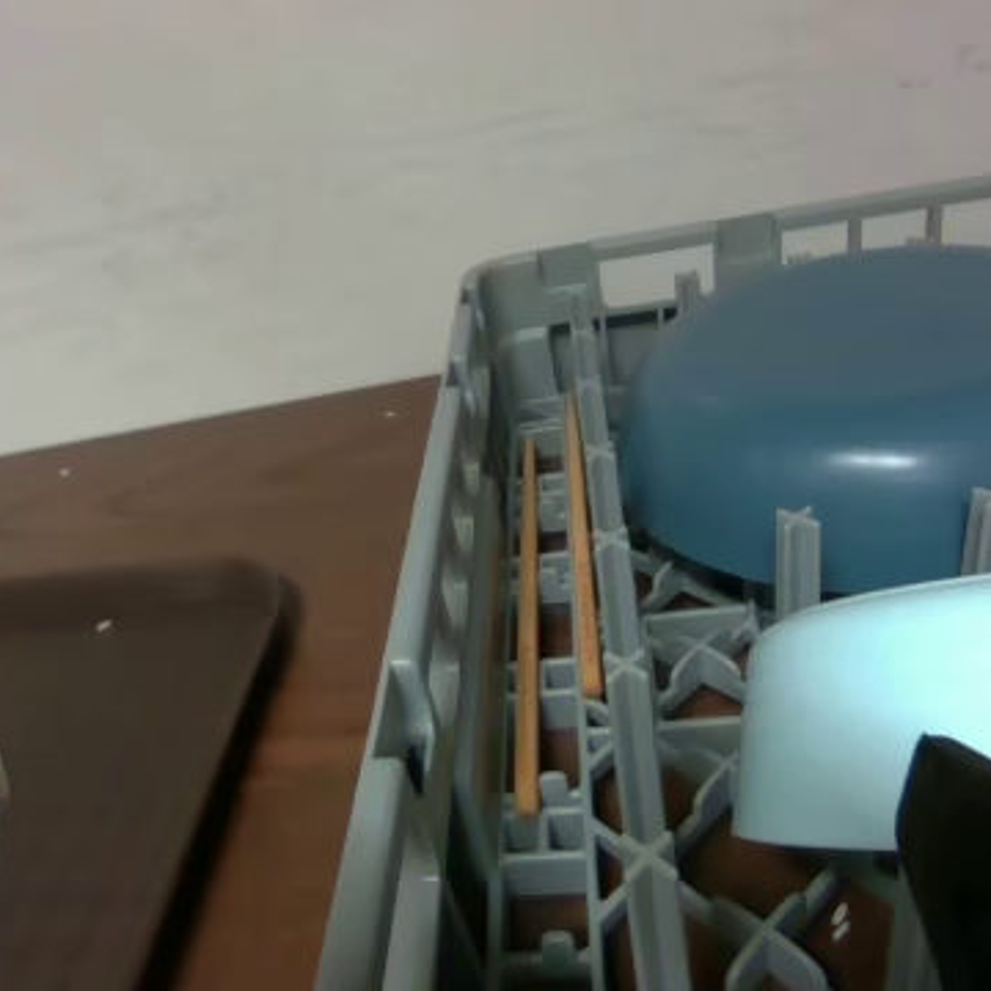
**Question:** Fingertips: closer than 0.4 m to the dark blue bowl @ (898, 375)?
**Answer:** yes

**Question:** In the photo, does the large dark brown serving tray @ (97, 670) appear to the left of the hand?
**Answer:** yes

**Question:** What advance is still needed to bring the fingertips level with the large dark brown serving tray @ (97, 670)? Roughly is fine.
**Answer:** Approx. 10 in.

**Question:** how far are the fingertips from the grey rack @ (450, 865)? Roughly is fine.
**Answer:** My estimate: 5 in.

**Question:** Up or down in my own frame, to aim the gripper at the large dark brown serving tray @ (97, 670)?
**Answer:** The gripper should go down.

